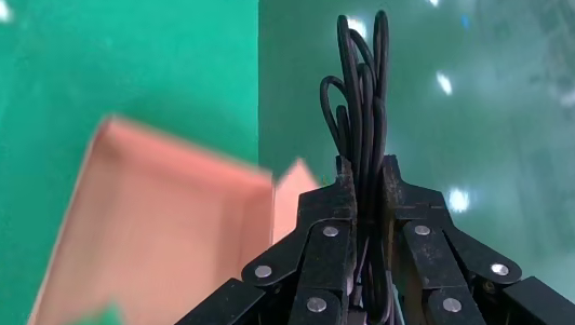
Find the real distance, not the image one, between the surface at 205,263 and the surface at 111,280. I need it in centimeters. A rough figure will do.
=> 8 cm.
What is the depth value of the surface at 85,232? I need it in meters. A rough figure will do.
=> 0.40 m.
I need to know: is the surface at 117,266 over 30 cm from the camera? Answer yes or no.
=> Yes.
